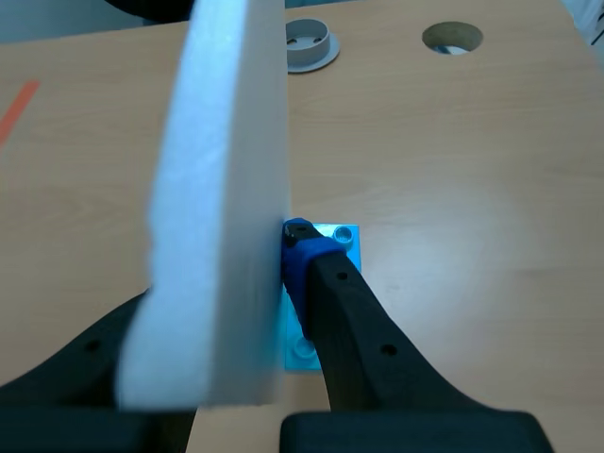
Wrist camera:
the blue studded plate located at (342, 233) observed depth: 25.8 centimeters.
the spot at (65, 248) depth from viewpoint: 29.5 centimeters.
which nearer the spot at (300, 264) or the spot at (302, 32): The spot at (300, 264).
Distance (the spot at (65, 248), the blue studded plate located at (342, 233)): 22.3 centimeters.
nearer the camera, the spot at (377, 192) or the spot at (62, 179): The spot at (377, 192).
farther from lens, the spot at (557, 242) or the spot at (306, 60): The spot at (306, 60).
dist the spot at (557, 242) to the spot at (62, 179): 40.9 centimeters.
